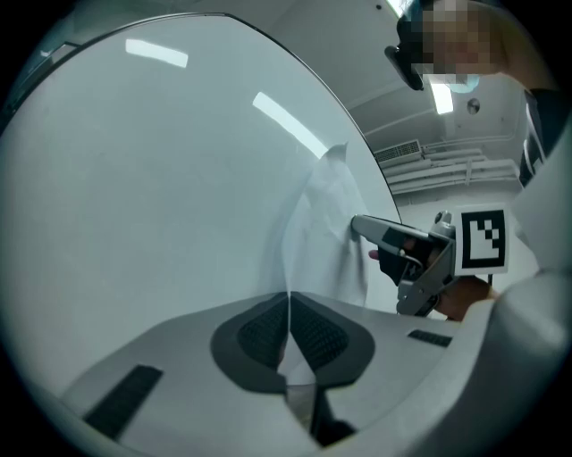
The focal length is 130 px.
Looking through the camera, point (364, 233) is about 16.8 cm away.
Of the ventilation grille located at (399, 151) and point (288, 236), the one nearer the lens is point (288, 236).
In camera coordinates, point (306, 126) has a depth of 15.4 cm.
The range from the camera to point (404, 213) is 171.2 cm.
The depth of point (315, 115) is 17.5 cm.
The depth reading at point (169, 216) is 6.2 cm.
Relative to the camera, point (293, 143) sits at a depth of 13.2 cm.
